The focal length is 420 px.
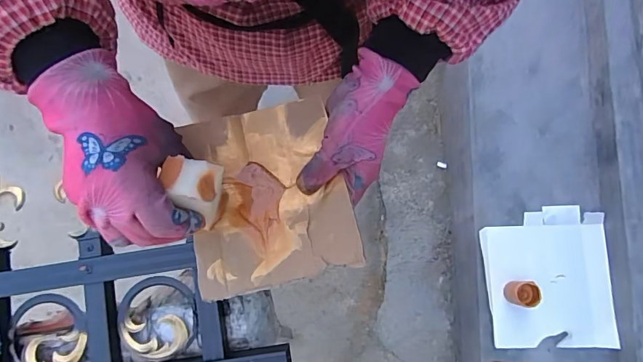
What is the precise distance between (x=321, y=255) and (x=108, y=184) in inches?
6.50

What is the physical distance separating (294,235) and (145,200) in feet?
0.420

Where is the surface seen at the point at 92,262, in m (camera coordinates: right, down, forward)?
(-0.275, 0.098, 0.501)

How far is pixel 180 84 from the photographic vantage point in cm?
62.4

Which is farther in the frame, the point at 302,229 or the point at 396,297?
the point at 396,297

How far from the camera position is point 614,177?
3.092 ft

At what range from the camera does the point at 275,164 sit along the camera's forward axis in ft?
1.215

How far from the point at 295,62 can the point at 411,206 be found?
85.9 centimetres

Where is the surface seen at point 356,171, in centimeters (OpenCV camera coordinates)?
(2.9, -0.8, 34.4)

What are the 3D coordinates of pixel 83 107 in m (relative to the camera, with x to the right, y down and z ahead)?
(-0.159, -0.049, 0.279)

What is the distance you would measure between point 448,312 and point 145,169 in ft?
3.462

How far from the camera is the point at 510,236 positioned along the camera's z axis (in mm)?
988

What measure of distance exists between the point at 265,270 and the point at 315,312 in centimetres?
90.6

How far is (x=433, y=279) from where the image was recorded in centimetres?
117.4

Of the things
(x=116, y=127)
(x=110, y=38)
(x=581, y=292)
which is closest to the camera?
(x=116, y=127)

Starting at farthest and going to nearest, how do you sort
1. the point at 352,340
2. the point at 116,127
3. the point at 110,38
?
the point at 352,340 > the point at 110,38 > the point at 116,127

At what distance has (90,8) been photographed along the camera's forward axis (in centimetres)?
29.5

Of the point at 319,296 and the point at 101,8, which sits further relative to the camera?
the point at 319,296

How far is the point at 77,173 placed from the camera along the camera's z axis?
0.274 metres

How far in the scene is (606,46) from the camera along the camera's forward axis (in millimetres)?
974

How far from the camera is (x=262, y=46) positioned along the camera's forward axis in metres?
0.422

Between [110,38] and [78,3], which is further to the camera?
[110,38]

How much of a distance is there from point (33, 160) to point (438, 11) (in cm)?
139.4
